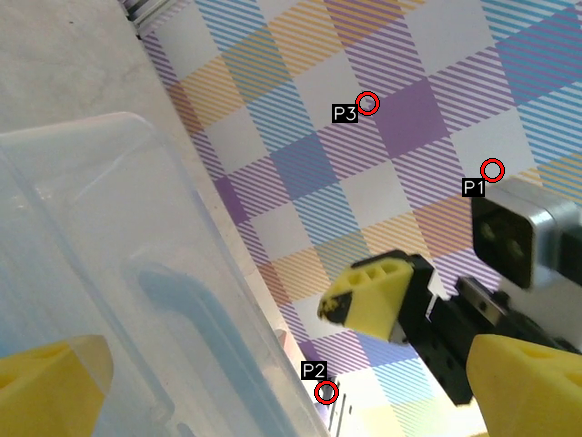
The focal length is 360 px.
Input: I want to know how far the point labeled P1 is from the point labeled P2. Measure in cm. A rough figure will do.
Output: About 48 centimetres.
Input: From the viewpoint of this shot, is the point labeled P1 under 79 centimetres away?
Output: Yes.
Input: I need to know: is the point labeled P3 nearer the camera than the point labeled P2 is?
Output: Yes.
